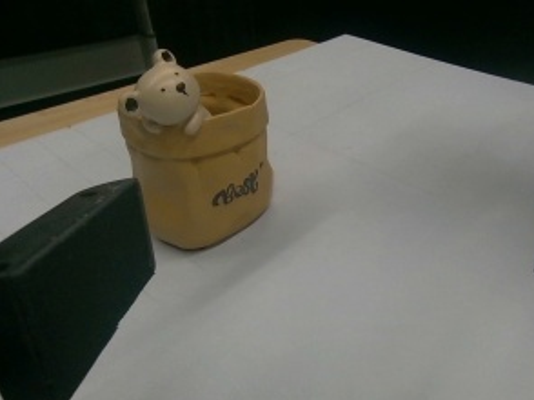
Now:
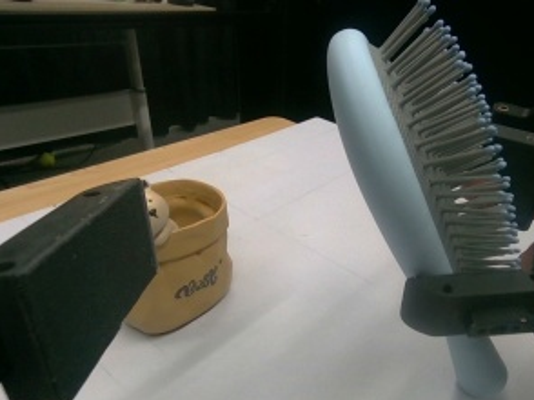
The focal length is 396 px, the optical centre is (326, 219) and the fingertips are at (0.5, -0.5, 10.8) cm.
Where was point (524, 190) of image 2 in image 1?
out of view
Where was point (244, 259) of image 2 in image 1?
[283, 173]
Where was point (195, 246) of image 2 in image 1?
[232, 140]
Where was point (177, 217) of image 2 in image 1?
[208, 107]
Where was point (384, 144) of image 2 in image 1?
out of view
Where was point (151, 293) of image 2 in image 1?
[185, 199]
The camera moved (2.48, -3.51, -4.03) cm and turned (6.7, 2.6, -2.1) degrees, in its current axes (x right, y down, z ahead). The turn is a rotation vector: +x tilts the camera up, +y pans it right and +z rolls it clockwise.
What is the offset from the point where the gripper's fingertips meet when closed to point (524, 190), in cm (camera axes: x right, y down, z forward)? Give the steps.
Same point in image 1: out of view, so can't triangulate
Estimated depth ≈ 17.1 cm
Right of the camera = (x - centre x) × depth / focal length = (524 - 326) × 17.1 / 396 = 8.6 cm
Down from the camera = (y - centre y) × depth / focal length = (190 - 219) × 17.1 / 396 = -1.3 cm
From the fingertips = (right, down, depth) - fingertips = (8.6, -1.3, 17.1) - (0.5, -0.5, 10.8) = (8.1, -0.8, 6.3) cm
Between the fingers? no
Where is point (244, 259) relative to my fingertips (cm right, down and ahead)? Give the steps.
Same point in image 1: (283, 173)
Lens distortion: small
Without the rotation = (283, 173) rotated by (-6.7, -2.6, 2.1) degrees = (266, 218)
Shift in y = 218 - 259 = -41 px
Pixels from centre = 218 - 219 = -1 px
Depth = (focal length × move down - pixels from centre × move ahead) / shift = (396 × (-3.51) - (-1) × (-4.03)) / (-41) = (-1389.96 - 4.03) / (-41) = -1393.99 / (-41) = 34.0 cm
Right of the camera = (x - centre x) × depth / focal length = (244 - 326) × 34.0 / 396 = -7.0 cm
Down from the camera = (y - centre y) × depth / focal length = (259 - 219) × 34.0 / 396 = 3.4 cm
From the fingertips = (right, down, depth) - fingertips = (-7.0, 3.4, 34.0) - (0.5, -0.5, 10.8) = (-7.5, 3.9, 23.2) cm
Between the fingers? no
